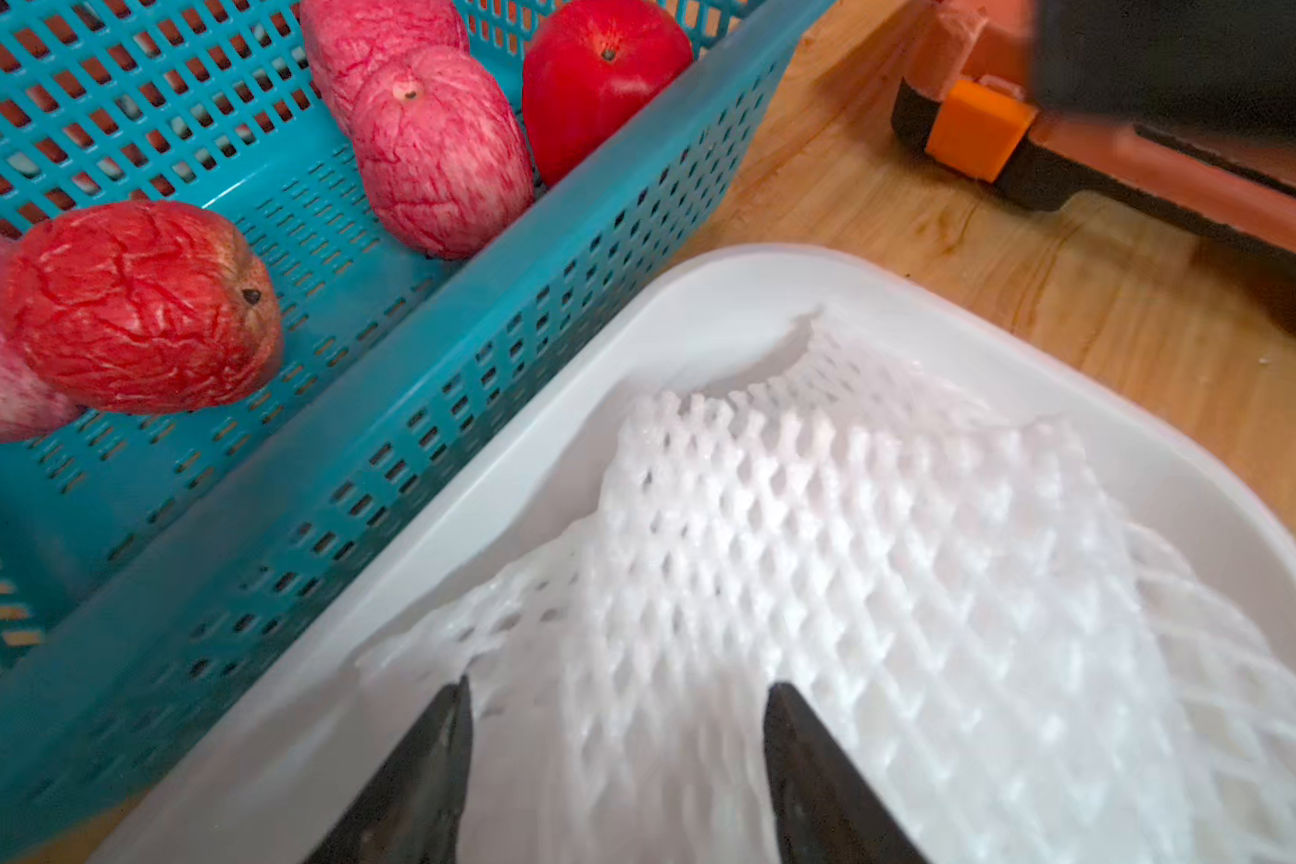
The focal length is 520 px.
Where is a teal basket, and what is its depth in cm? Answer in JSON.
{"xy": [173, 601], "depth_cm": 7.3}
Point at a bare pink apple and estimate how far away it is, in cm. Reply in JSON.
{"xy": [437, 134], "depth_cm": 18.5}
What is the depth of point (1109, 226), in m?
0.239
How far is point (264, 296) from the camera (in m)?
0.186
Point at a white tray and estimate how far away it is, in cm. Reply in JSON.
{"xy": [245, 783], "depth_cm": 10.1}
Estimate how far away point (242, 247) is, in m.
0.181
